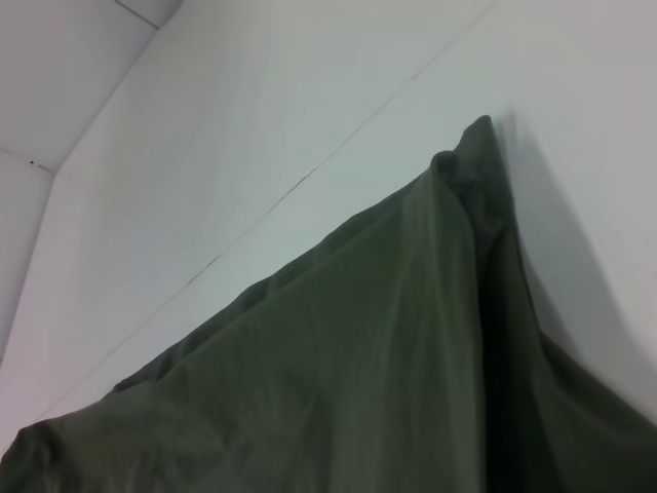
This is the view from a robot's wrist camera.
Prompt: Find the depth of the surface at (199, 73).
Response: 0.754 metres

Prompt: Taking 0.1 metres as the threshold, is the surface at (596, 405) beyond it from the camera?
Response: yes

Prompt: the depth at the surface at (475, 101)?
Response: 0.330 metres

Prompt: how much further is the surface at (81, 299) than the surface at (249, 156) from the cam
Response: 0.234 metres

